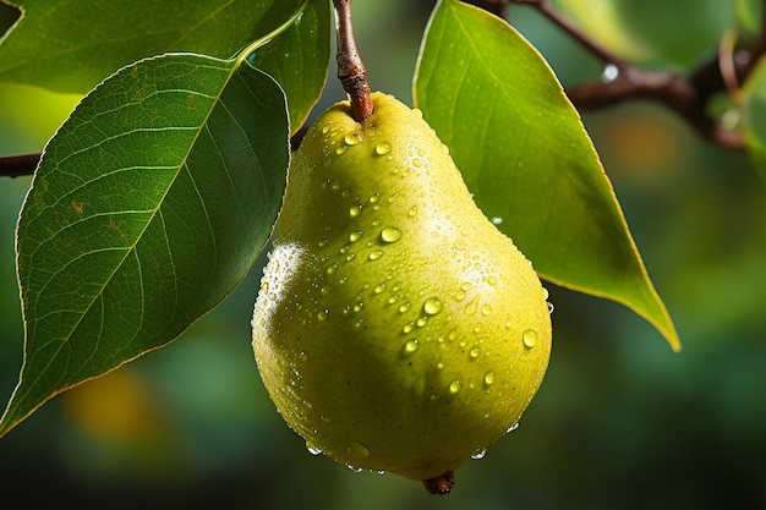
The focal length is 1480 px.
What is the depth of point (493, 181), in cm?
41.9
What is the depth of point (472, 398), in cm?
34.4
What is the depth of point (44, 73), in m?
0.40
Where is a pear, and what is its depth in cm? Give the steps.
Position in the image: (395, 302)
Edge pixels: (348, 104), (436, 475)
Apparent size = sqrt((436 - 348)^2 + (475 - 104)^2) = 381 px
Physical size: about 9.0 cm
Distance from the camera = focal length * physical size / apparent size = 1480 * 9.0 / 381 = 35.0 cm
